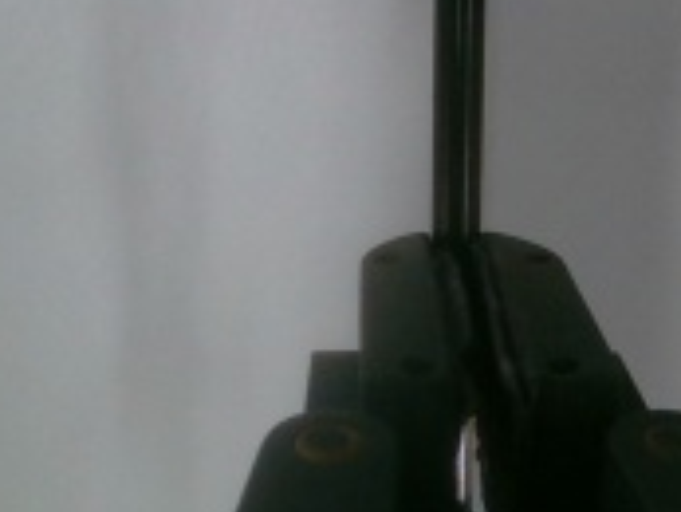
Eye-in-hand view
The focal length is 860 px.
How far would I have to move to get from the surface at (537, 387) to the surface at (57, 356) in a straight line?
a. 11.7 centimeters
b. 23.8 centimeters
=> a
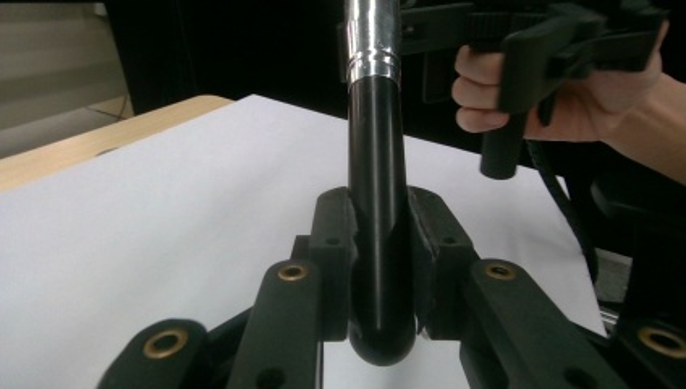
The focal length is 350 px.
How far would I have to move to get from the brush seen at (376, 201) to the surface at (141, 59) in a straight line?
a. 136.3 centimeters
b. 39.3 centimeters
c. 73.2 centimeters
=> a
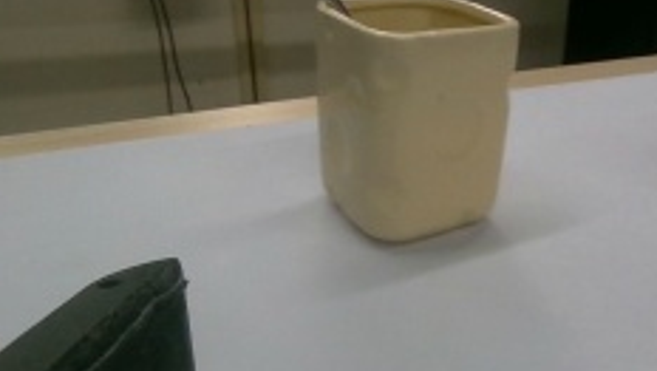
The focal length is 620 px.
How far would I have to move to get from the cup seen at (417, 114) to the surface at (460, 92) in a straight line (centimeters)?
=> 2.3 centimeters.
